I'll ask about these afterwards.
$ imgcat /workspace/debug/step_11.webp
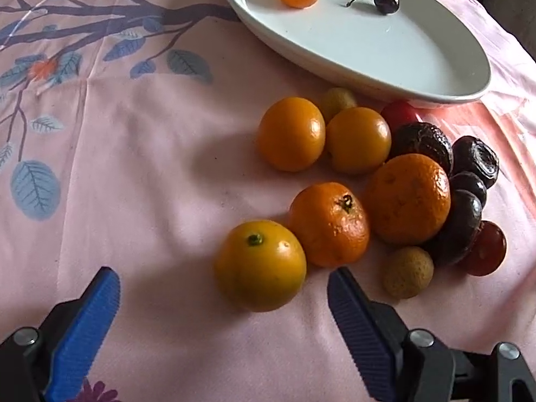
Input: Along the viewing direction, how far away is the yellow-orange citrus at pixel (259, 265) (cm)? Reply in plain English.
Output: About 11.3 centimeters from the camera.
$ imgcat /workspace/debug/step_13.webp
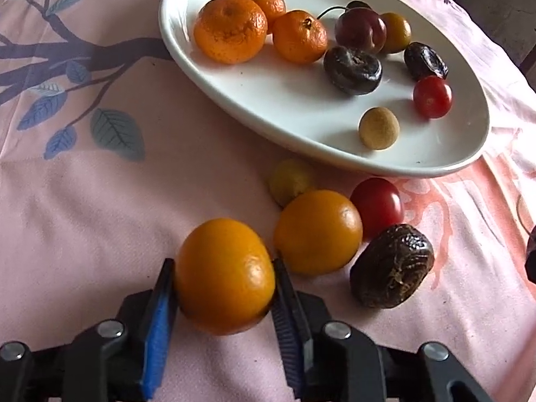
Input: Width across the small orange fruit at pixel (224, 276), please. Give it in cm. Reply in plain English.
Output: About 3.2 centimeters, judging by the image.
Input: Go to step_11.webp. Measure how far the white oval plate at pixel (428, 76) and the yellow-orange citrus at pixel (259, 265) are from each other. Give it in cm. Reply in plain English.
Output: ~22.8 centimeters
